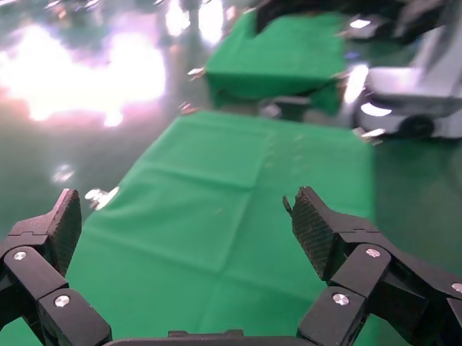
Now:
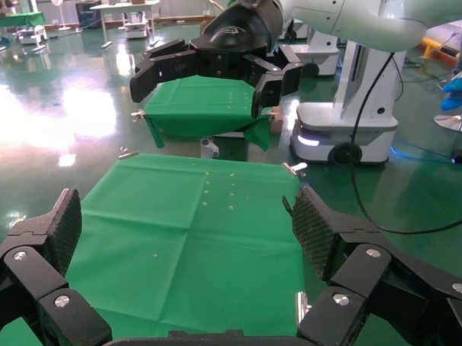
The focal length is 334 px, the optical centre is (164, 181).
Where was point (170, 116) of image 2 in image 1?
[230, 75]
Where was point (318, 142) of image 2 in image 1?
[387, 111]
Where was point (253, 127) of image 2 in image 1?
[318, 91]
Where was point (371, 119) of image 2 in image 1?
[455, 89]
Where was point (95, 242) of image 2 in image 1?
[157, 193]
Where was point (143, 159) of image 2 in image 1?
[205, 117]
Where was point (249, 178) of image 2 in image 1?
[316, 142]
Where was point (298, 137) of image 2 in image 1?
[364, 105]
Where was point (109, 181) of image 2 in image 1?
[170, 136]
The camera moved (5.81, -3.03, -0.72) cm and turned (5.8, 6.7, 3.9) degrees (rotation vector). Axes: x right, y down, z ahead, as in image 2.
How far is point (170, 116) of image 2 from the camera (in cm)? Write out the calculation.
In image 1: (230, 75)
Lens distortion: small
Without the rotation = (230, 75) rotated by (-5.8, -6.7, -3.9) degrees = (183, 110)
Disparity in x = 183 − 170 = 13 px
Pixels from centre = 183 − 164 = 19 px
Depth = (focal length × move right − pixels from centre × move ahead) / disparity = (334 × 5.81 − 19 × (-0.72)) / 13 = (1940.54 − (-13.68)) / 13 = 1954.22 / 13 = 150.3 cm
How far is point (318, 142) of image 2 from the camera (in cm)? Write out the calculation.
In image 1: (387, 111)
Lens distortion: small
Without the rotation = (387, 111) rotated by (-5.8, -6.7, -3.9) degrees = (328, 137)
Disparity in x = 328 − 318 = 10 px
Pixels from centre = 328 − 164 = 164 px
Depth = (focal length × move right − pixels from centre × move ahead) / disparity = (334 × 5.81 − 164 × (-0.72)) / 10 = (1940.54 − (-118.08)) / 10 = 2058.62 / 10 = 205.9 cm
